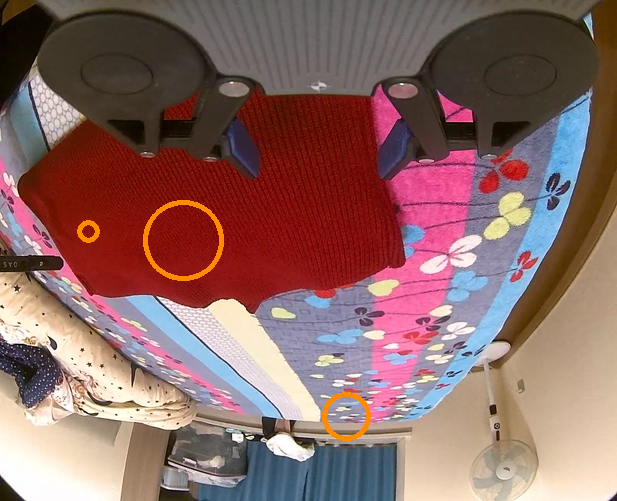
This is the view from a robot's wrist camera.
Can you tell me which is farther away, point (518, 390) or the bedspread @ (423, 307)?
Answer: point (518, 390)
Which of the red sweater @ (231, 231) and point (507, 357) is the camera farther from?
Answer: point (507, 357)
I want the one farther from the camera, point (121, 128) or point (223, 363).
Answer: point (223, 363)
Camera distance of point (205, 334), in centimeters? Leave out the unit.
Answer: 60.1
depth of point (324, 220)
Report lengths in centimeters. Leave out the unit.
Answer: 26.9
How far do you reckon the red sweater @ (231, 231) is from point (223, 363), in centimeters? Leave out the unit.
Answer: 61.4
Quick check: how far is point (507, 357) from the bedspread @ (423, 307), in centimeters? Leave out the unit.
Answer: 188.7
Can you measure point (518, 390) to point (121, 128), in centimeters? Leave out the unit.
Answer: 224.8
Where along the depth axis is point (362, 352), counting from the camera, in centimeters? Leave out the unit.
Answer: 59.3
